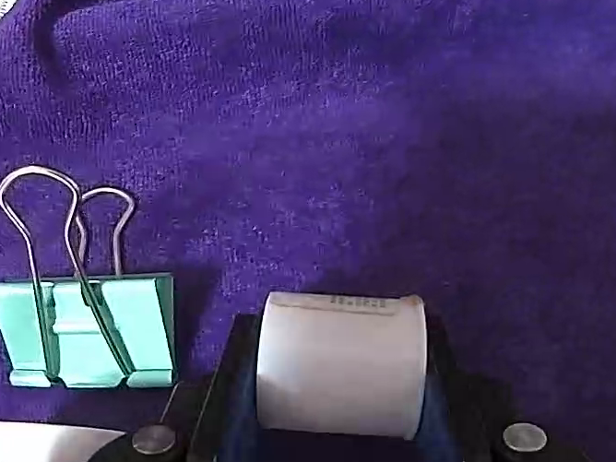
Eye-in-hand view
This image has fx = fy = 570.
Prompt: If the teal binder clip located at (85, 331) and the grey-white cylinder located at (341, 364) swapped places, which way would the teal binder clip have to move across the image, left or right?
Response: right

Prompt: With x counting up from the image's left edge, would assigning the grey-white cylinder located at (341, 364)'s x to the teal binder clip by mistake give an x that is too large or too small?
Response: too large

